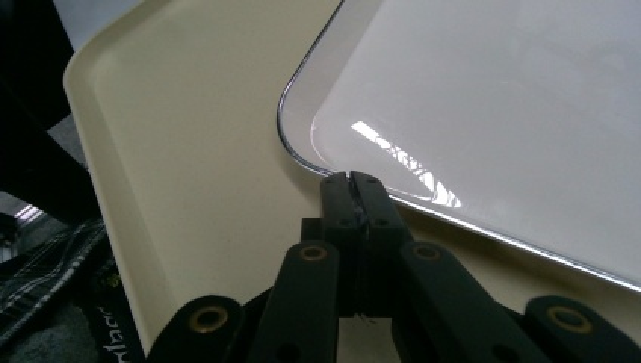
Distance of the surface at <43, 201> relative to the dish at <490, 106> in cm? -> 42.9
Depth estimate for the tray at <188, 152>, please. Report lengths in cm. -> 16.3
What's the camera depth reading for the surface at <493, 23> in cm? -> 14.1
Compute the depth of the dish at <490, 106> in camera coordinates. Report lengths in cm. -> 12.6
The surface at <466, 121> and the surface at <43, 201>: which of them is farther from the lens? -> surface at <43, 201>
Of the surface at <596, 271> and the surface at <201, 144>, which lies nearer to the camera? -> surface at <596, 271>
